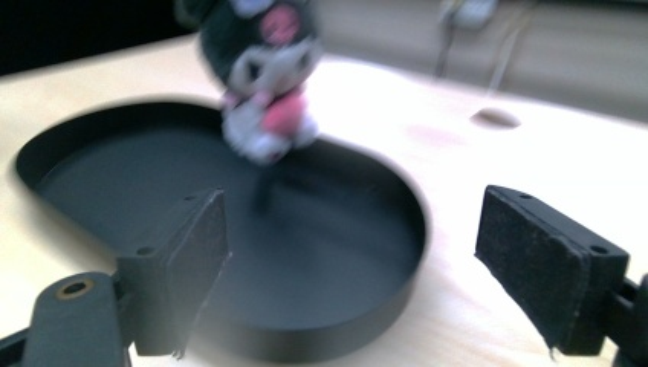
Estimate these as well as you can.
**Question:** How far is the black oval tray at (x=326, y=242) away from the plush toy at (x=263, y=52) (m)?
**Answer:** 0.115

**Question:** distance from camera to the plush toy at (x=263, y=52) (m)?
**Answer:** 0.170

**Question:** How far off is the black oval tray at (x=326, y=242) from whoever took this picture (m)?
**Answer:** 0.208

